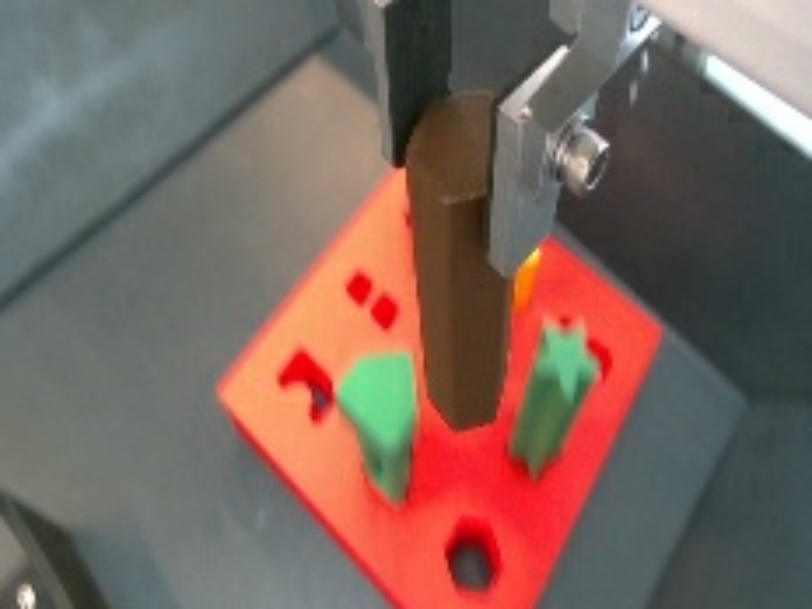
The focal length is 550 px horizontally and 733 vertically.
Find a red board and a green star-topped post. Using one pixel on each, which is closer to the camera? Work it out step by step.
Red board: at (358, 299), depth ≈ 43.0 cm
Green star-topped post: at (561, 376), depth ≈ 27.8 cm
Comparison: 27.8 < 43.0
Closer: green star-topped post
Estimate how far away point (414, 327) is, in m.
0.403
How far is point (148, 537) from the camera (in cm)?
38.6
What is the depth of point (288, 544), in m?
0.387
